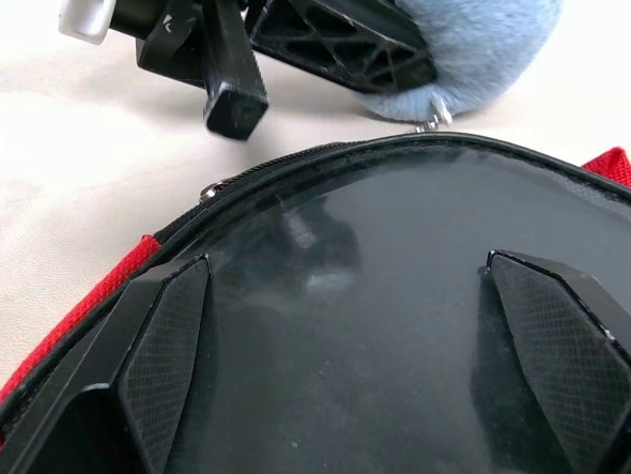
1. How far back from the lens is the spot at <180, 467> in centimeters? Leave out the unit.
7.6
2. How far is the spot at <180, 467> located from the spot at <326, 358> in centimeters? Leave out the unit.
3.5
3. What distance is the spot at <550, 283> from the camera at in centimeters? Leave out the unit.
7.6
